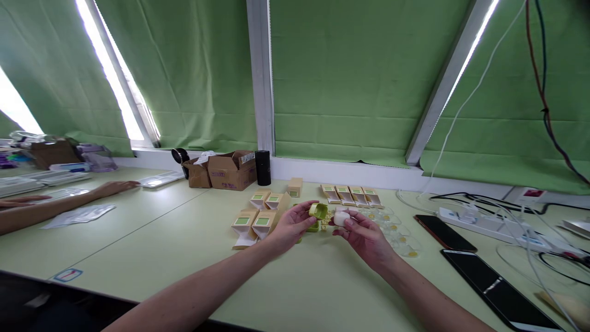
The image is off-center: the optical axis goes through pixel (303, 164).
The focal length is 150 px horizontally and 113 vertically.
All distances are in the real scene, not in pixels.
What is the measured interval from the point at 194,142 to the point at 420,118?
1232mm

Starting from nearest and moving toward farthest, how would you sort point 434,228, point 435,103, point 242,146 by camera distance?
point 434,228 < point 435,103 < point 242,146

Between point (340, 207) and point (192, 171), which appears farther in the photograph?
point (192, 171)

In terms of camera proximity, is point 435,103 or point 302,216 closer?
point 302,216

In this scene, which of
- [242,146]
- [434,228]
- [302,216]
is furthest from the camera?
[242,146]

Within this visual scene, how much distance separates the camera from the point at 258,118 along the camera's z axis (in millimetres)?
735

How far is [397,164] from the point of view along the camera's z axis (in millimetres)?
751

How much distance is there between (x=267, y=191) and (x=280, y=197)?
0.280 feet

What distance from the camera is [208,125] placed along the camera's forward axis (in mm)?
814

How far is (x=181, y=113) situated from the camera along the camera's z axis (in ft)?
2.752

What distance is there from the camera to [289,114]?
721 mm

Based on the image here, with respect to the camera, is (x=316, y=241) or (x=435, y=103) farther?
(x=435, y=103)

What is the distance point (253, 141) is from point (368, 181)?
27.40 inches

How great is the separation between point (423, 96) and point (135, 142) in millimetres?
1673

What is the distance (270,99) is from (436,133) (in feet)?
2.571

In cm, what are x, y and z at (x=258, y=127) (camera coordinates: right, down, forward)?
(-22.9, -25.2, 75.3)

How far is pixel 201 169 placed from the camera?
63.9 centimetres

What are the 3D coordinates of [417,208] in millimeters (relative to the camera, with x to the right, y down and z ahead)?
(444, 229, 574)

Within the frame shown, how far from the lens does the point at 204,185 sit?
2.206 feet

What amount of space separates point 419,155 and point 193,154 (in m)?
1.096

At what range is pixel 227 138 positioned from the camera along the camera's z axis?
2.726 ft

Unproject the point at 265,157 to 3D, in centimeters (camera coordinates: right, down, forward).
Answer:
(-16.8, -4.3, 66.4)

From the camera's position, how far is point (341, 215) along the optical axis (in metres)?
0.329
